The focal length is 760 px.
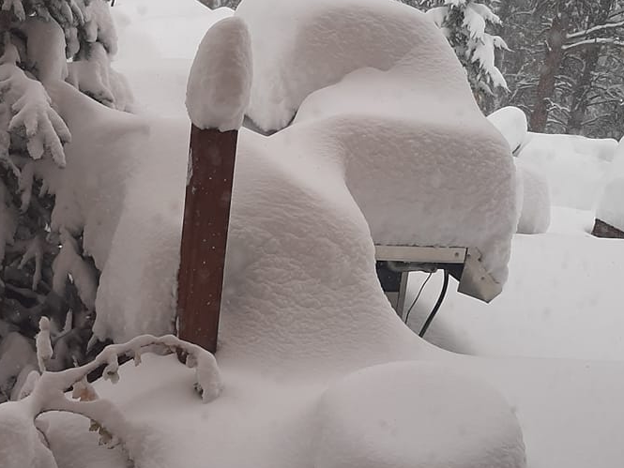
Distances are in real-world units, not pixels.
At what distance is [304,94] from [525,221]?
264 inches

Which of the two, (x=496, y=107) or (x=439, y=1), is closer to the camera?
(x=439, y=1)

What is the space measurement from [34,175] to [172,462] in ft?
4.22

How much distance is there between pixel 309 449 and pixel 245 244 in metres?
0.84

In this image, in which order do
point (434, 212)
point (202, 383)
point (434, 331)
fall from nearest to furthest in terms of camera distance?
point (202, 383)
point (434, 212)
point (434, 331)

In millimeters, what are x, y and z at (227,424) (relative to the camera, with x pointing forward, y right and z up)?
(2185, -246, -550)

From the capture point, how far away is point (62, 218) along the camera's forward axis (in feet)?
9.05

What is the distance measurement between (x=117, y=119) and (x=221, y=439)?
137 cm

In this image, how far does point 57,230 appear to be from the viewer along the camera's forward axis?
2.76 m

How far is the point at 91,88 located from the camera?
10.3ft

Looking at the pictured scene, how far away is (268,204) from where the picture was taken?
271cm

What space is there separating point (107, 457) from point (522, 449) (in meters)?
1.14

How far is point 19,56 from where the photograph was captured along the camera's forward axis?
106 inches

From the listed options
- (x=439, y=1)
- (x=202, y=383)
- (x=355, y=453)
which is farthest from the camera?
(x=439, y=1)

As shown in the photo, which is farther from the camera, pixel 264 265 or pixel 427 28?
pixel 427 28

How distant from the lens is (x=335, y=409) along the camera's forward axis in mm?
2017

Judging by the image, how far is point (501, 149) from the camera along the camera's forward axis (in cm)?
395

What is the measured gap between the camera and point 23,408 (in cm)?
187

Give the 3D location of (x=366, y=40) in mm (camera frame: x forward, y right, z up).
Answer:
(4256, 302, 1084)

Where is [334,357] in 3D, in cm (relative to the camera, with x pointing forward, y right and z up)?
(257, 7, -42)

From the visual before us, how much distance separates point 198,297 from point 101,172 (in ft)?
2.24

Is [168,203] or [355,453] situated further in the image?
[168,203]

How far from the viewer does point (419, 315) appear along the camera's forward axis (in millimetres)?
5895
